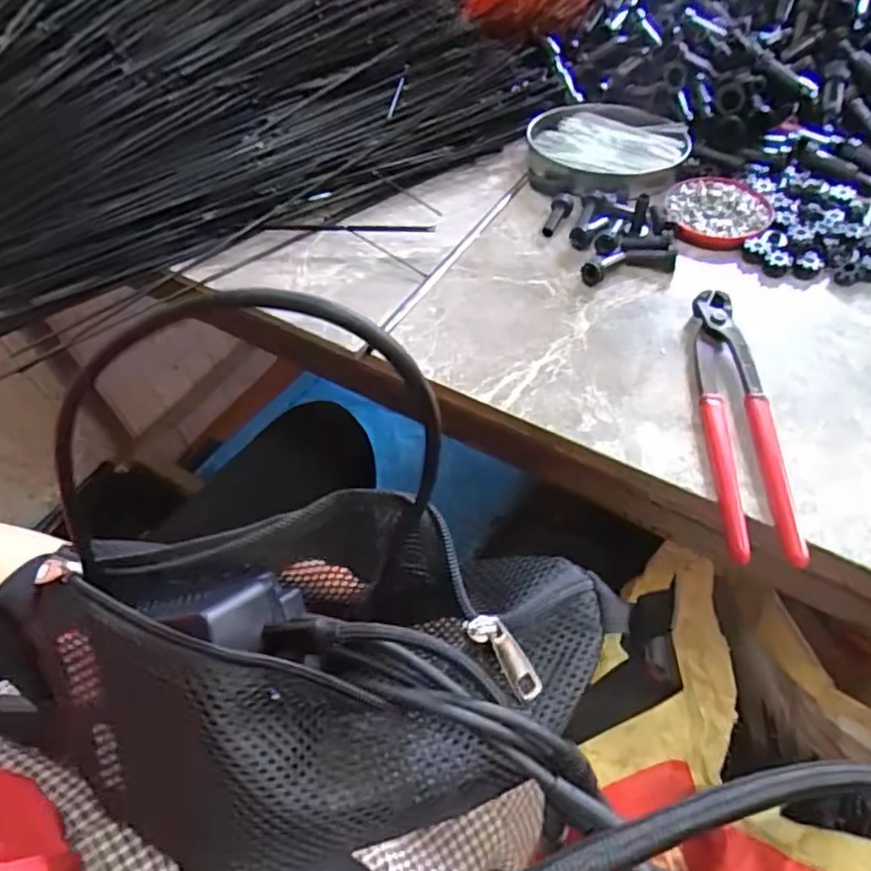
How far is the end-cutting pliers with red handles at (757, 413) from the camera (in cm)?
39.6
